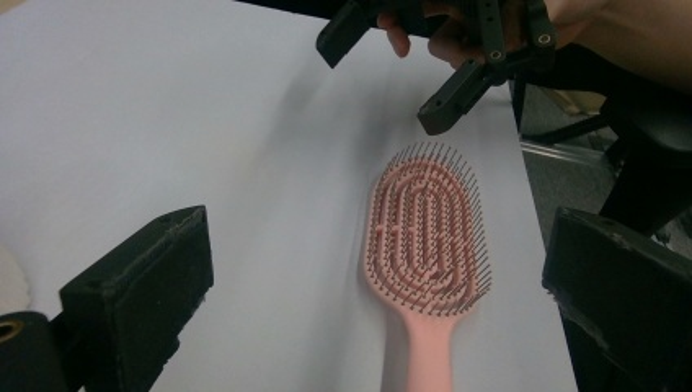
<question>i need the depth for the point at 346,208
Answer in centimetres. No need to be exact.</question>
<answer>The depth is 24 cm.</answer>
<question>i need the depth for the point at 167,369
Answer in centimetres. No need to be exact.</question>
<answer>The depth is 17 cm.</answer>
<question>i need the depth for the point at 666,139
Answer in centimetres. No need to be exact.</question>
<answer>The depth is 27 cm.</answer>
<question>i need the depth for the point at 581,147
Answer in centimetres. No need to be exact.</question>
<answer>The depth is 125 cm.</answer>
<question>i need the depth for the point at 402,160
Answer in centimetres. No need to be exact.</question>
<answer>The depth is 25 cm.</answer>
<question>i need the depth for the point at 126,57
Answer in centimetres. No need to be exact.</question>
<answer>The depth is 33 cm.</answer>
